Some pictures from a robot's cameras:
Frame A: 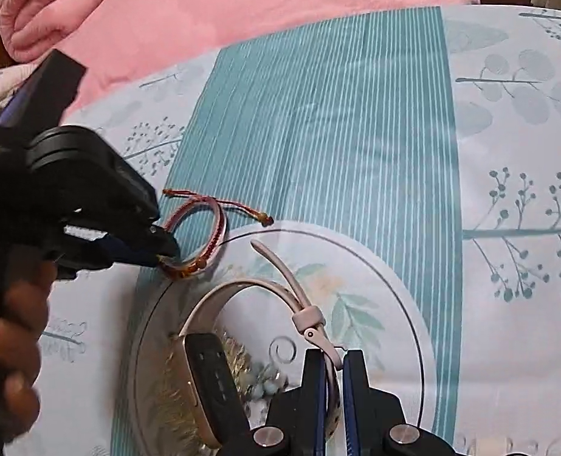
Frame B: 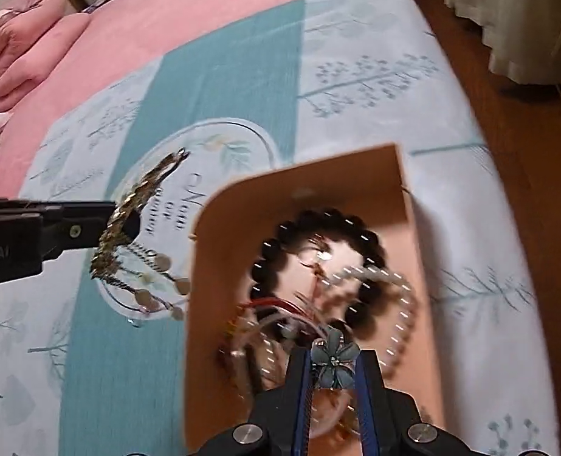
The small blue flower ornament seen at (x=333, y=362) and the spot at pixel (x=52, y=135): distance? 69 centimetres
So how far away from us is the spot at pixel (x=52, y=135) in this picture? 59 centimetres
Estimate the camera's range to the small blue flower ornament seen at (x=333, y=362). 12 centimetres
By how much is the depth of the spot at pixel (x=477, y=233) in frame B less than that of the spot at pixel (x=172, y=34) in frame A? 55 centimetres
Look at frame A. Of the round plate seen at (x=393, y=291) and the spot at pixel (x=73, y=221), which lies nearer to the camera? The spot at pixel (x=73, y=221)
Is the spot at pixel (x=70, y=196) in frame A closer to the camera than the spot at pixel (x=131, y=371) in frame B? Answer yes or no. Yes
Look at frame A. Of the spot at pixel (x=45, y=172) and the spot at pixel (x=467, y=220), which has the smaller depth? The spot at pixel (x=45, y=172)
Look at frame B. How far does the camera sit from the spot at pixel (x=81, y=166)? 46 centimetres
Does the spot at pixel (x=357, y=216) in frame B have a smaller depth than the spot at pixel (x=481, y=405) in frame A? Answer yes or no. No
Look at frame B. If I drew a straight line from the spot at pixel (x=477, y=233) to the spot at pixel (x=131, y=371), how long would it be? 27 centimetres
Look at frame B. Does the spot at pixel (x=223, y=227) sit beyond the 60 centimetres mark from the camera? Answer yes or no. No
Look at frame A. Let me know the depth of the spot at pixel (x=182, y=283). 26 centimetres
